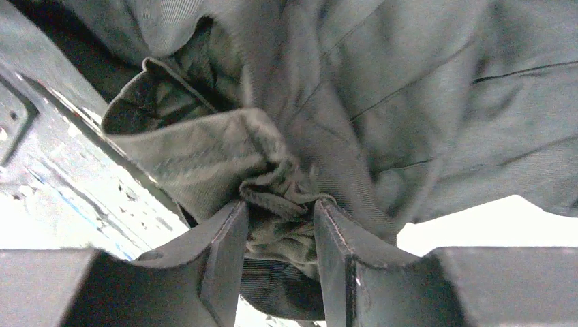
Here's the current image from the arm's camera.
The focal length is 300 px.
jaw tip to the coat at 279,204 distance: 0.5 in
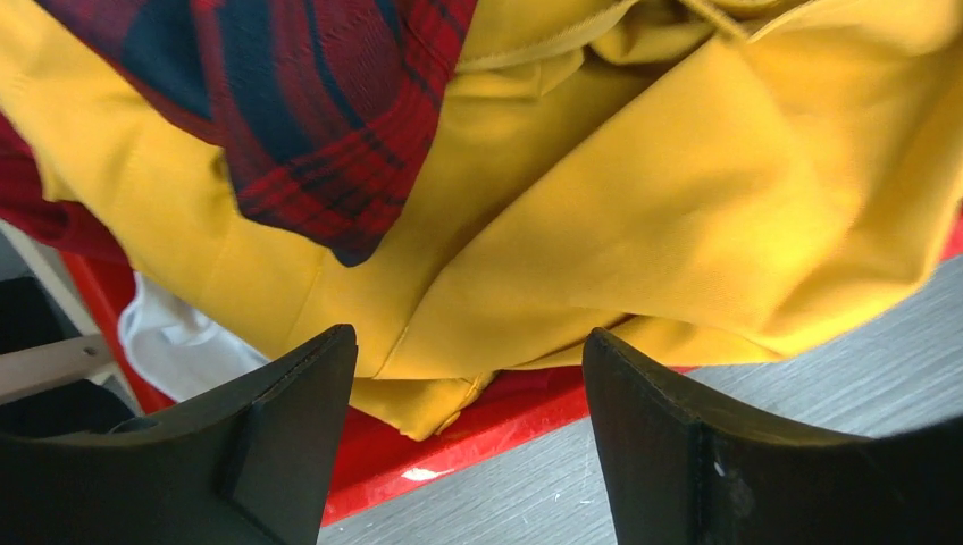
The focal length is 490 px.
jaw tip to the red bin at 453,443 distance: 3.8 in
